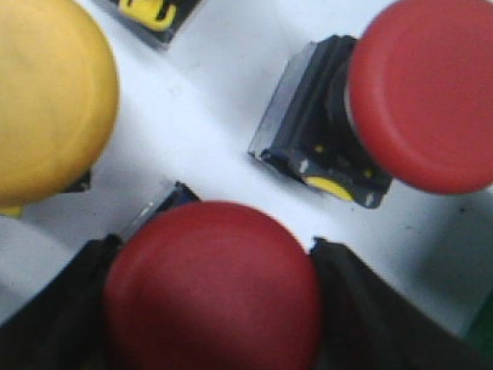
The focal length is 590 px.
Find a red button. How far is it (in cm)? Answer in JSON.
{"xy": [214, 292], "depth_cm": 10.0}
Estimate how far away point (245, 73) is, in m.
0.180
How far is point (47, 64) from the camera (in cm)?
9.4
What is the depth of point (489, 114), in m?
0.109
